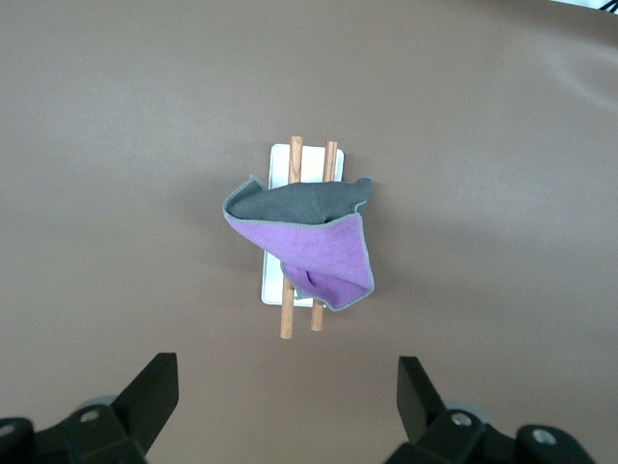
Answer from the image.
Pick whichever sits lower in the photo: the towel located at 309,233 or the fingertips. the fingertips
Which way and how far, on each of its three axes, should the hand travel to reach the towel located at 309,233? 0.7cm right / 4.4cm up / 24.7cm forward
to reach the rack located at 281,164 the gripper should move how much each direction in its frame 3.5cm left / 13.2cm up / 40.0cm forward
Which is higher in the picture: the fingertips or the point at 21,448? the fingertips
